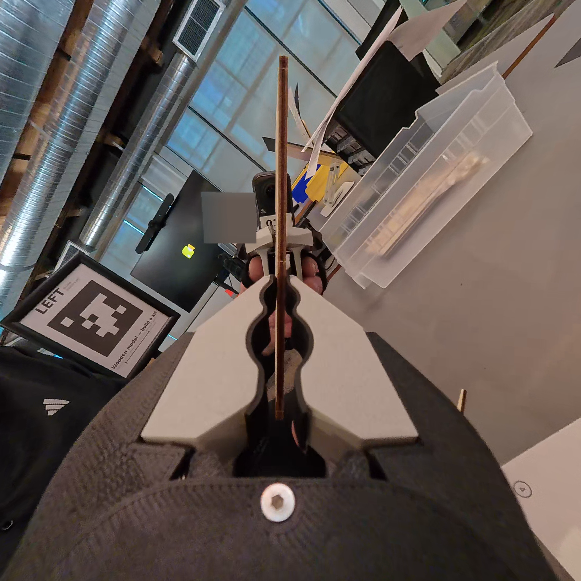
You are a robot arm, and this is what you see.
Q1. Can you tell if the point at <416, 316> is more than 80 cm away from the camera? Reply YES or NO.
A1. NO

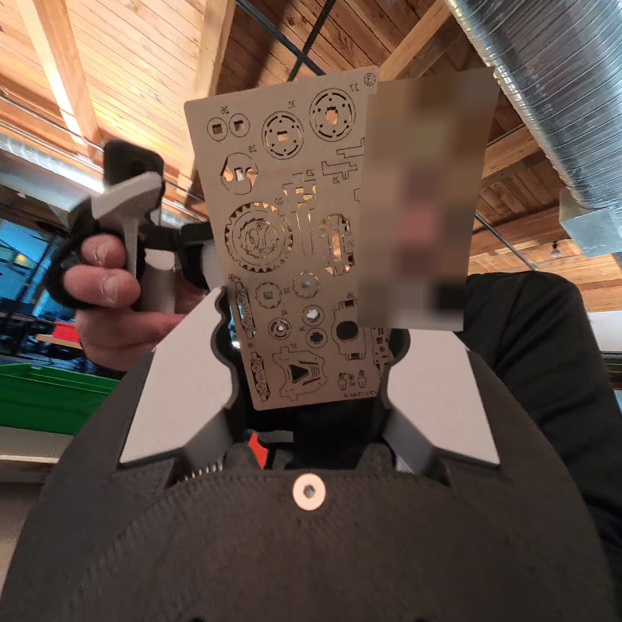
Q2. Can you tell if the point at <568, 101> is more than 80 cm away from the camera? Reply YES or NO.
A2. YES

